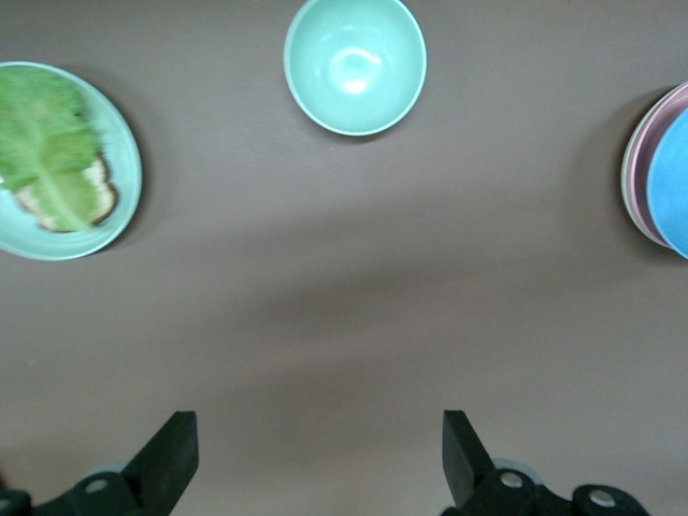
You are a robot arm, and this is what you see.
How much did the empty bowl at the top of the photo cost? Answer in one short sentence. I can't tell its price from the photo.
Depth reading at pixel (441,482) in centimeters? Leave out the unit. 57.7
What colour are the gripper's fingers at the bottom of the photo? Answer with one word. Black
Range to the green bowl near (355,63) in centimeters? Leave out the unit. 43.6
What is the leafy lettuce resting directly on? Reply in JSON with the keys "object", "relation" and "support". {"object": "lettuce", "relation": "on", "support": "slice of bread"}
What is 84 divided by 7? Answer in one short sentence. 84 divided by 7 is 12.
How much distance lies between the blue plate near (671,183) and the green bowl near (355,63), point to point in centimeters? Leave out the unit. 38.9
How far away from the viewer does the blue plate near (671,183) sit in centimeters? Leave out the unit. 48.1
